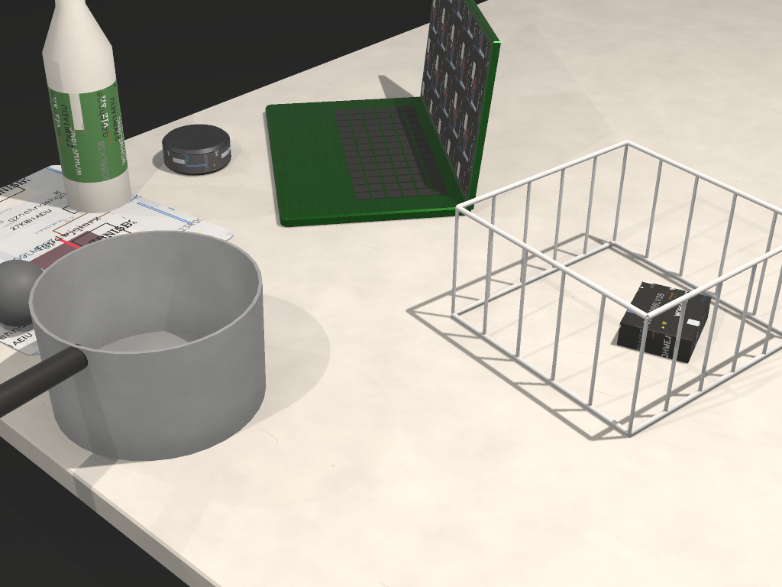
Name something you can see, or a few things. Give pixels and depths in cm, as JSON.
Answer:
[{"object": "box", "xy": [664, 322], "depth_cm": 110.8}, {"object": "laptop", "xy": [392, 136], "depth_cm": 149.5}]

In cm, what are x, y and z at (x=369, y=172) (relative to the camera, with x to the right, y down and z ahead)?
(-2.6, -15.0, 140.7)

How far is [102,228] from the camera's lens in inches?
51.52

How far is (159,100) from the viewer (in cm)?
335.3

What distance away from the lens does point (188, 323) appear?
1.127 meters

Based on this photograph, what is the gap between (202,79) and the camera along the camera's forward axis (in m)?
3.493

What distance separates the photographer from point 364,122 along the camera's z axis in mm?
1534

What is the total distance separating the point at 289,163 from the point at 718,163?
54.9 centimetres

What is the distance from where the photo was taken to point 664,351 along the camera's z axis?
110.2cm

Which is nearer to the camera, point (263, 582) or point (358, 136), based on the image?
point (263, 582)

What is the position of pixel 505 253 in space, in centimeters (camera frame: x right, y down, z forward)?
(12.7, -4.5, 127.0)

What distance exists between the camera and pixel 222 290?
1090 millimetres

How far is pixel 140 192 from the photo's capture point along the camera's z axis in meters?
1.387

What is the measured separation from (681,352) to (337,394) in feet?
1.094

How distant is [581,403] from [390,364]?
186mm

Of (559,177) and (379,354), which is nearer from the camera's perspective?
(379,354)

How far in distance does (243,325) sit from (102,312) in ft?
0.661

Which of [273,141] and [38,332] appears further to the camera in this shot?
[273,141]
